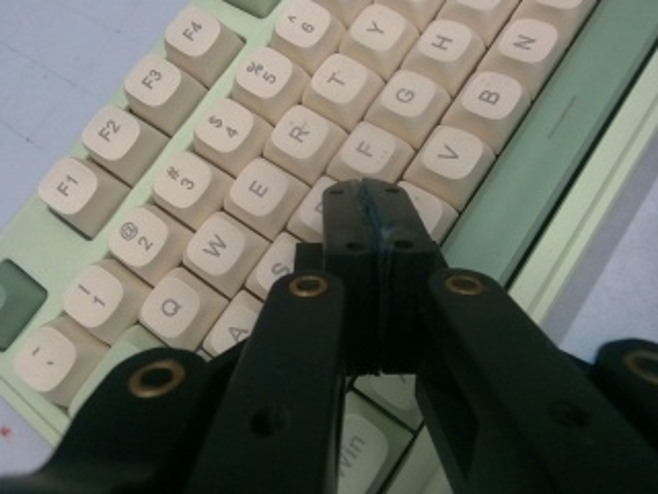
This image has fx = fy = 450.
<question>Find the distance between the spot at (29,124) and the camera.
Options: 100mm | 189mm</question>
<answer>189mm</answer>
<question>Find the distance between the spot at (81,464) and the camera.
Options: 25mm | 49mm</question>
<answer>49mm</answer>
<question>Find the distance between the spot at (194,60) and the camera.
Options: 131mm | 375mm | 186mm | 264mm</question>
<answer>131mm</answer>
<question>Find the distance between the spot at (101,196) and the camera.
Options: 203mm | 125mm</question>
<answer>125mm</answer>
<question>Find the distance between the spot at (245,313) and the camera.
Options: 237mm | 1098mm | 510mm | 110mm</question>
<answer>110mm</answer>
